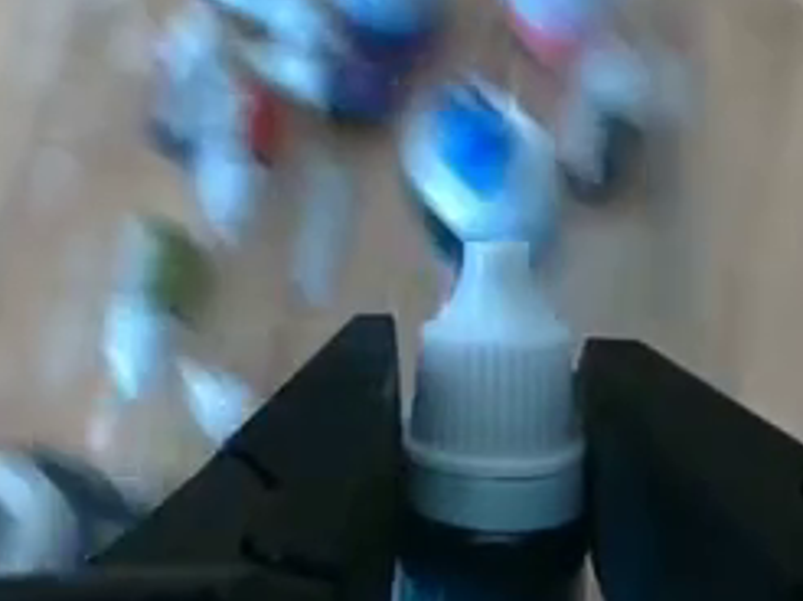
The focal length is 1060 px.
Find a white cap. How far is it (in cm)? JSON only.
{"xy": [497, 449], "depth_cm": 9.0}
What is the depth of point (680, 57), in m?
0.331
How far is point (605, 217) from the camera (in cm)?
31.6
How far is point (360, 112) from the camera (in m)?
0.339
